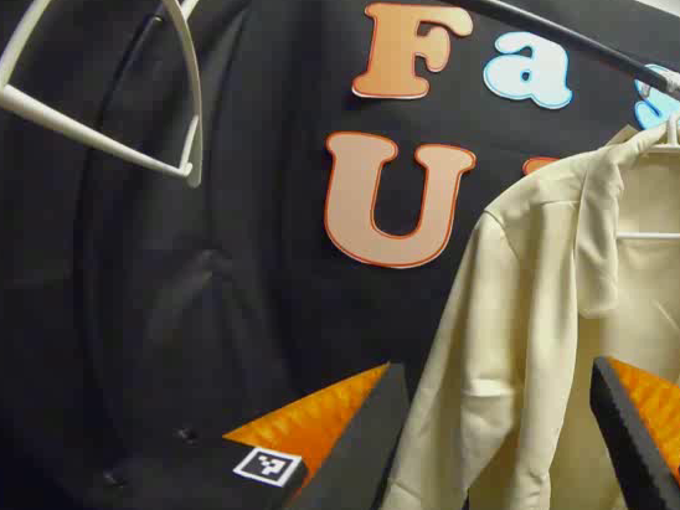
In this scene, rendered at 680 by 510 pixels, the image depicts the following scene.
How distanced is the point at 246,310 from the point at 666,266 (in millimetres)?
855

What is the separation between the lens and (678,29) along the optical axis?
0.677m

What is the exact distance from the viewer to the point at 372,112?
2.837 feet

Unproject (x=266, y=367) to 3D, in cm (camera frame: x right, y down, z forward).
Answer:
(-20.5, 31.7, 96.0)

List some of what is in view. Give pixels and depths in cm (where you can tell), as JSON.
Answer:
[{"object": "black rail", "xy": [479, 0], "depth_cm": 22.4}, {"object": "empty white hanger", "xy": [92, 56]}, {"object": "cream shirt", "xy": [649, 318], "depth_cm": 26.9}]

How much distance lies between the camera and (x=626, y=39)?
71.8 cm

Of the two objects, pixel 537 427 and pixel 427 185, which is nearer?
pixel 537 427

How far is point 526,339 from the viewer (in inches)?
12.28

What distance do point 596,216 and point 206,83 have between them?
2.896 feet

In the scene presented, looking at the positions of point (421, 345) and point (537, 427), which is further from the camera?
point (421, 345)

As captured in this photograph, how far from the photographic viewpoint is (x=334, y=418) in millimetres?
120

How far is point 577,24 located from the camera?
748 millimetres

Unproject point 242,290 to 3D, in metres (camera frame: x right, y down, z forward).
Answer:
(-0.236, 0.100, 0.929)

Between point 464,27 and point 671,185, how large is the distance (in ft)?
2.608

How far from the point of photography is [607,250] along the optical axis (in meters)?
0.273

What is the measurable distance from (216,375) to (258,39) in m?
0.909

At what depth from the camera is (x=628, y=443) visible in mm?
79
